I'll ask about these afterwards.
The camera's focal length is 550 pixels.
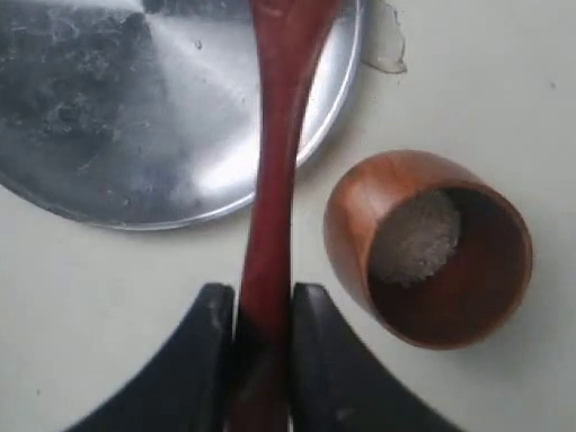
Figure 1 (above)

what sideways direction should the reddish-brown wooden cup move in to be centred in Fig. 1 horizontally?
Left.
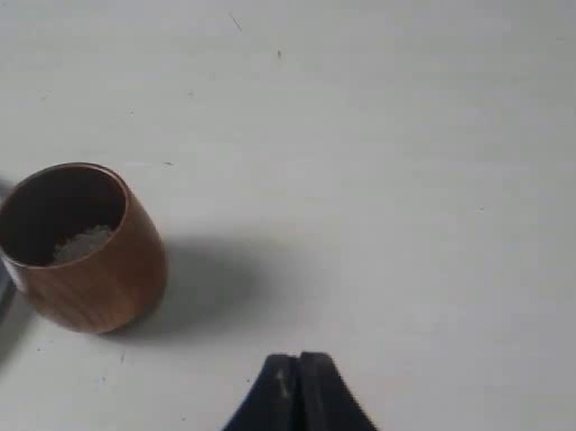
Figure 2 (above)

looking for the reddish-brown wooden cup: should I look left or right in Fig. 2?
Left.
